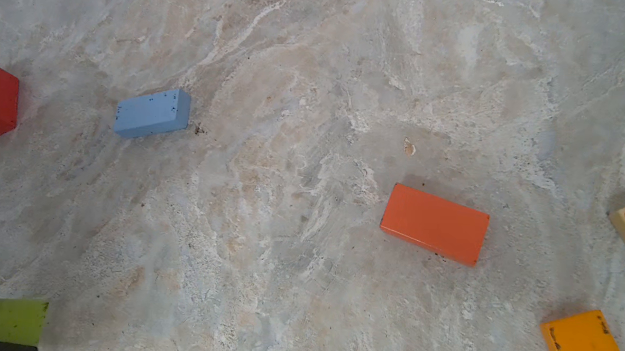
1. Is the breadth of the orange block @ (424, 218) smaller than 6.2cm? Write 1 for yes and 0 for no.
1
2. Is the breadth of the light blue block @ (156, 113) smaller than 6cm? Write 1 for yes and 0 for no.
1
3. What's your best estimate of how long the orange block @ (424, 218) is? Tell me briefly.
The longest measurement of the orange block @ (424, 218) is around 6.0cm.
4. How long is the light blue block @ (156, 113) physically? Tell me briefly.
End to end, the light blue block @ (156, 113) spans about 6.4cm.
5. Which has the larger depth value, the orange block @ (424, 218) or the light blue block @ (156, 113)? Answer in a sentence.
Of the orange block @ (424, 218) and the light blue block @ (156, 113), the one with the larger depth is the light blue block.
